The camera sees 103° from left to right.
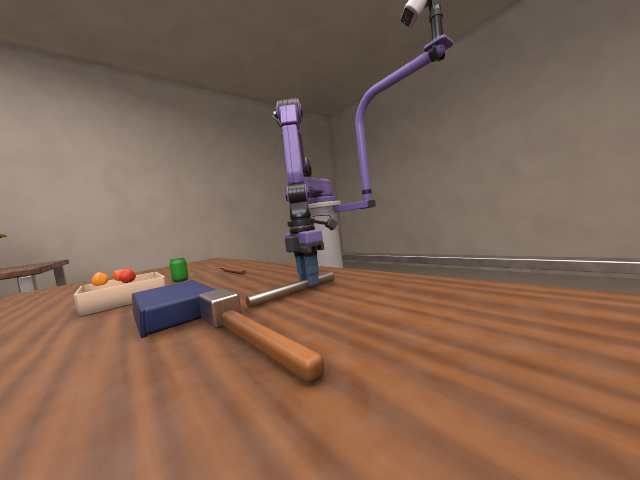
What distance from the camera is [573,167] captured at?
2606 millimetres

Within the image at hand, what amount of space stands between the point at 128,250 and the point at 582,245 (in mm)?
5049

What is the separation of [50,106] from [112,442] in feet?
12.87

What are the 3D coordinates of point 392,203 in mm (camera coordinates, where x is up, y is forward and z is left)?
(619, 4289, -1230)

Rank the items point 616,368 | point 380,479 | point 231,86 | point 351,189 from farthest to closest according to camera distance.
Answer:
point 351,189 → point 231,86 → point 616,368 → point 380,479

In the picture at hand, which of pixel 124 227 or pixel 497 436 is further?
pixel 124 227

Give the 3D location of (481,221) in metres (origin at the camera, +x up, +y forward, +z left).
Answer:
(0.242, 3.312, -2.115)

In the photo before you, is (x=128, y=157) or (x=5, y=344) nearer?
(x=5, y=344)

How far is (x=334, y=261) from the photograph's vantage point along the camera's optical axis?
1087 mm

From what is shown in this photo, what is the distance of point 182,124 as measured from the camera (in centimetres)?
344.2

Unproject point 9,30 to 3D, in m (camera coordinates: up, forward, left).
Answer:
(1.927, 2.326, 2.856)

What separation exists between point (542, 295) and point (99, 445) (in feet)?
1.93

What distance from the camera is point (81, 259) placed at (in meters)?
2.77

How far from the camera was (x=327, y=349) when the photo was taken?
0.32 metres

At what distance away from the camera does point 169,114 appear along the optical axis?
3346 millimetres

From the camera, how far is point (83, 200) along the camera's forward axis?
2792 mm

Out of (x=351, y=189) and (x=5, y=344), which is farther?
(x=351, y=189)

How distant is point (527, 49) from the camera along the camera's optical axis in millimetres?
2744

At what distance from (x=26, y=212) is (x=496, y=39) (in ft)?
17.71

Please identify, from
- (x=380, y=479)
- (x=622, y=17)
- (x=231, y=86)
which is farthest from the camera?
(x=231, y=86)

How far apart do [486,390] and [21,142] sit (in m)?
4.02

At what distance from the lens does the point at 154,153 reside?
322.7cm

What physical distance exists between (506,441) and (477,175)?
377.0 cm
